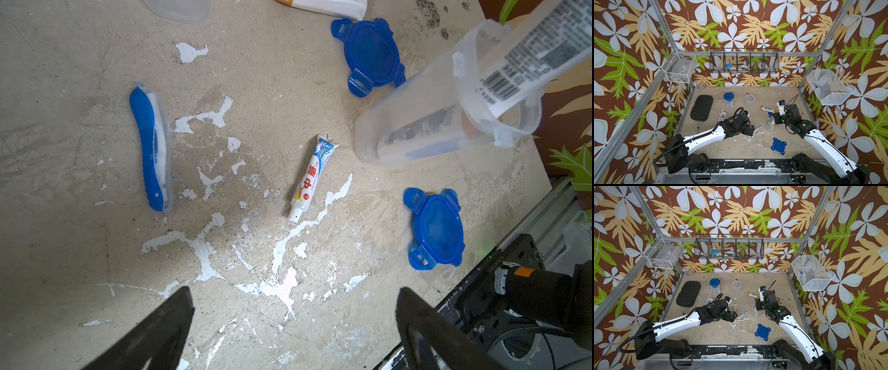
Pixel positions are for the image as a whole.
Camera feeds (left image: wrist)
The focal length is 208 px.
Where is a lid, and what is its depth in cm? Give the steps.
Position in the image: (368, 54)
Opposite edges: (359, 21), (379, 86)
Span in the image = √((379 − 359)² + (86 − 21)²) = 68 px
Actual span ≈ 8.7 cm
Depth = focal length × actual span / span in the image = 208 × 8.7 / 68 = 26.6 cm
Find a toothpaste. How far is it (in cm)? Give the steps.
Position in the image: (312, 179)
Opposite edges: (290, 220), (328, 141)
Span in the image = √((328 − 290)² + (220 − 141)²) = 88 px
Actual span ≈ 9.3 cm
Depth = focal length × actual span / span in the image = 208 × 9.3 / 88 = 22.0 cm
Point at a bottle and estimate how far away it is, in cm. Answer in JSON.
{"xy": [528, 64], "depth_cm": 12.2}
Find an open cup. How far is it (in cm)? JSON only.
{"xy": [432, 121], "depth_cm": 16.5}
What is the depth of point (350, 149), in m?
0.263
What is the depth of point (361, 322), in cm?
23.9
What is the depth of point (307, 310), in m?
0.220
